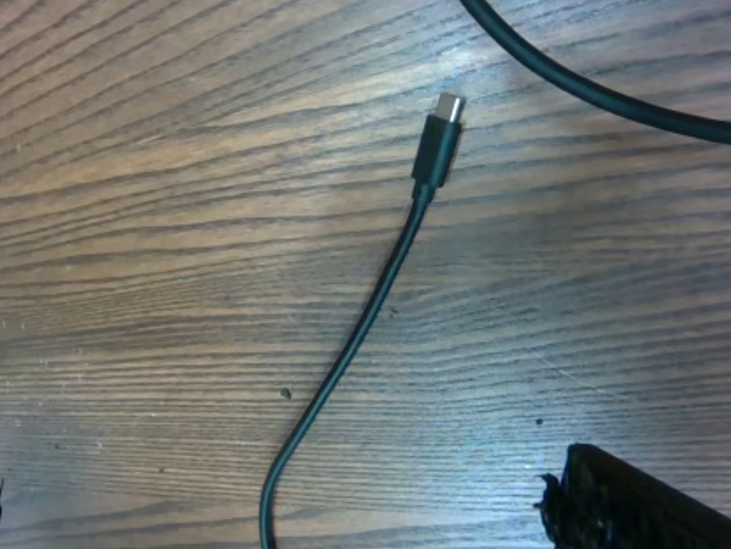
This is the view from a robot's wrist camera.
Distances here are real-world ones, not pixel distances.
distance from the spot at <361, 523> to the spot at <467, 425> is roughly 67 millimeters
The distance from the camera to the spot at <453, 230> is 190 millimeters.
A string stretched from the spot at <97, 99> to the spot at <267, 497> would measure 178 millimeters.
From the viewpoint of this photo, the spot at <493, 86> is 174 millimeters away.
The camera is separated from the spot at <267, 497> by 240 millimeters.
Looking through the camera, the spot at <467, 425> is about 211 millimeters away.
The spot at <63, 274> lies at roughly 240 millimeters from the camera.
